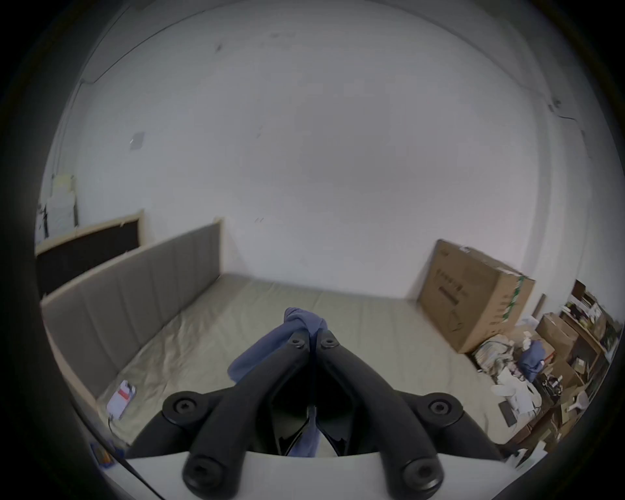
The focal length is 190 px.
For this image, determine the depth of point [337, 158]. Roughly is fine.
1020 millimetres

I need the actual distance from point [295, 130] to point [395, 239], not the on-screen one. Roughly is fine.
949 millimetres

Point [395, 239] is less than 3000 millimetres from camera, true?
Yes

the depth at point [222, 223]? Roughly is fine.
1156 millimetres

